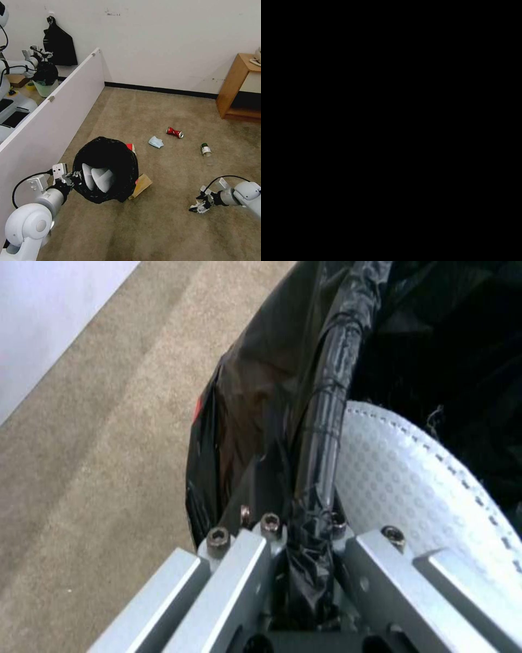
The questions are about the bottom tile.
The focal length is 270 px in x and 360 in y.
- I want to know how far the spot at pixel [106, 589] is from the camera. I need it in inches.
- 14.8 inches.
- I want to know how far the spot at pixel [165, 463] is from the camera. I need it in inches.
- 18.9 inches.
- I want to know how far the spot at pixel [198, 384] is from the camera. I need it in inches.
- 22.6 inches.
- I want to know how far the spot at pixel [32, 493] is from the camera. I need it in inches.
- 15.3 inches.
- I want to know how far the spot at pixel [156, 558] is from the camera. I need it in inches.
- 16.4 inches.
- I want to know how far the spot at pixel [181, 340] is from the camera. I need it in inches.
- 23.8 inches.
